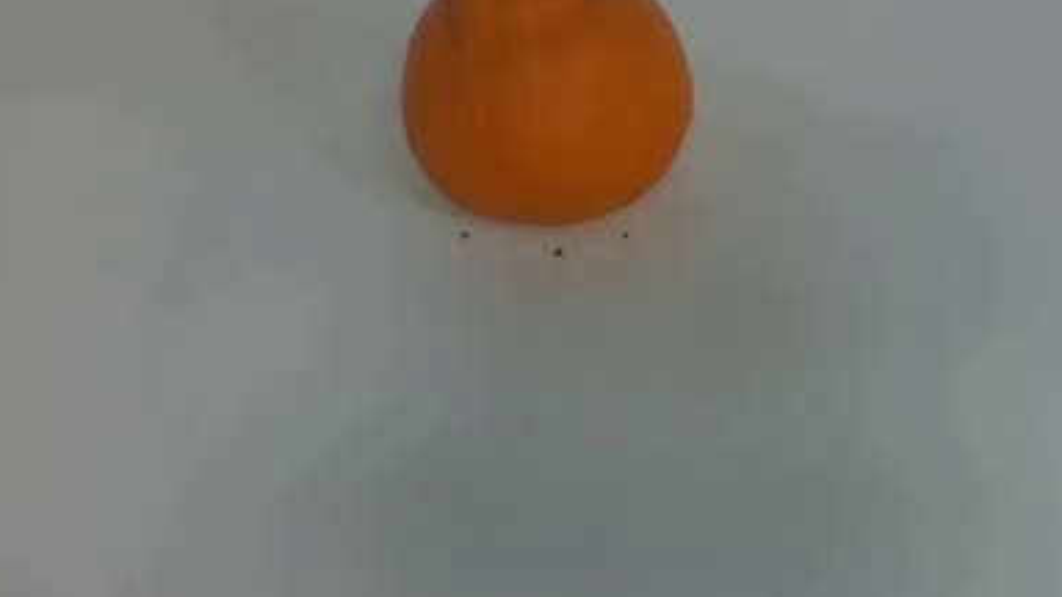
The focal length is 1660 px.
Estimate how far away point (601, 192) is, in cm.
46.7
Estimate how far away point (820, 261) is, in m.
0.49
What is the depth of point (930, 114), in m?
0.52
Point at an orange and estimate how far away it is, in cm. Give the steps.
Position in the image: (543, 89)
Opposite edges: (418, 26), (676, 155)
Size in the image = √((676 - 418)² + (155 - 26)²) = 288 px
Real size ≈ 8.1 cm
Depth = focal length · real size / size in the image = 1660 · 8.1 / 288 = 46.7 cm
